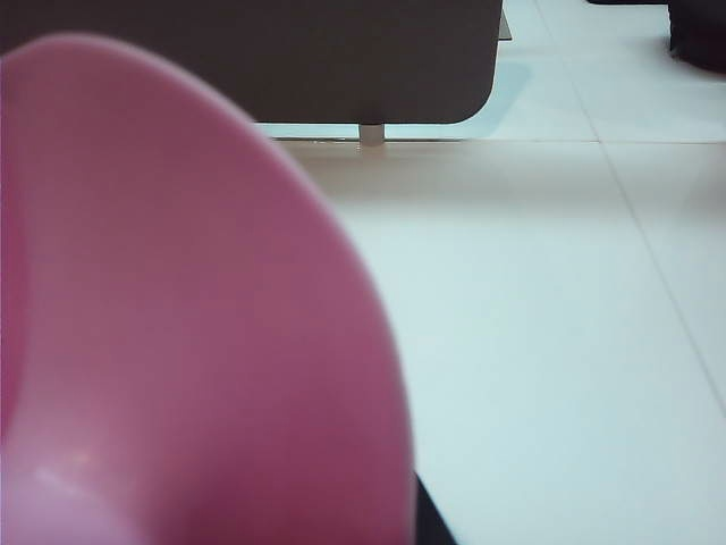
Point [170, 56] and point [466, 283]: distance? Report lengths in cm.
30.6 centimetres
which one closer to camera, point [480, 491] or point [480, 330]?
Point [480, 491]
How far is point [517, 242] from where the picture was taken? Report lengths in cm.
36.0 centimetres
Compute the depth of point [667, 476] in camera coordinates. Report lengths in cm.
23.3 centimetres
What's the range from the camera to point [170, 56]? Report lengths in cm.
42.6 centimetres
